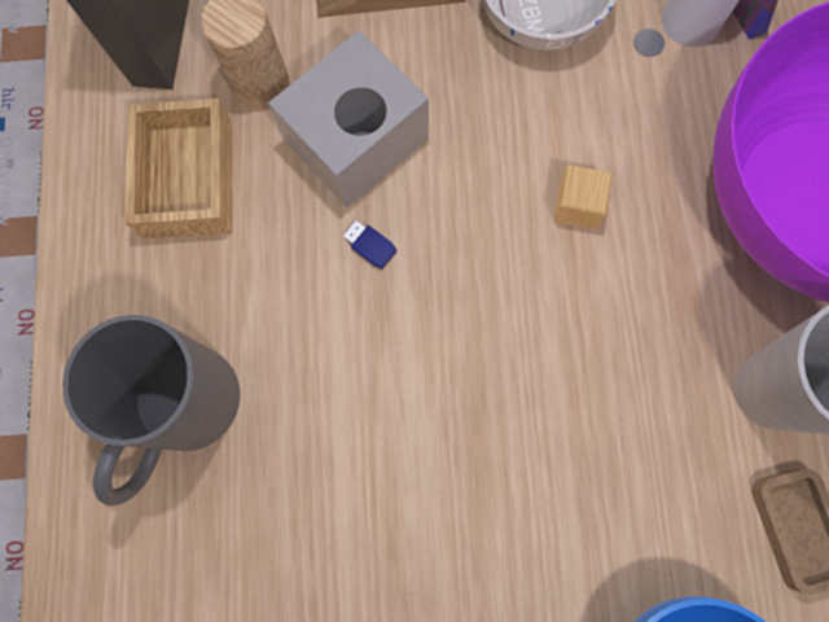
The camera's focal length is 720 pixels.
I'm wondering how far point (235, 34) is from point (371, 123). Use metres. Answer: 0.11
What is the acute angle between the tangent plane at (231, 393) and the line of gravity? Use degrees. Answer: 0
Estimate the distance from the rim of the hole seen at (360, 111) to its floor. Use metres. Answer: 0.06
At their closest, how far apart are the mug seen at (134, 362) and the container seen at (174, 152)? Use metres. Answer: 0.08
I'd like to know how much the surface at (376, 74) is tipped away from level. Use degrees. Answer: 0
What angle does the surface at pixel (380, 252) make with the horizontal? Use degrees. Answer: 2
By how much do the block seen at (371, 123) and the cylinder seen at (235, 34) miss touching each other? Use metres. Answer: 0.03
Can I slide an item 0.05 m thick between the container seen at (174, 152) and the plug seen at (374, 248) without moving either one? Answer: yes
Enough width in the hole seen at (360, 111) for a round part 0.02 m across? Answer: yes
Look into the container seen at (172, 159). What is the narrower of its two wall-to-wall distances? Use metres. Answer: 0.05
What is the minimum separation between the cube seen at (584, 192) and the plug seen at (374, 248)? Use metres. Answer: 0.11
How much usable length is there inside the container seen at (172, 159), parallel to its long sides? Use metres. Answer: 0.08
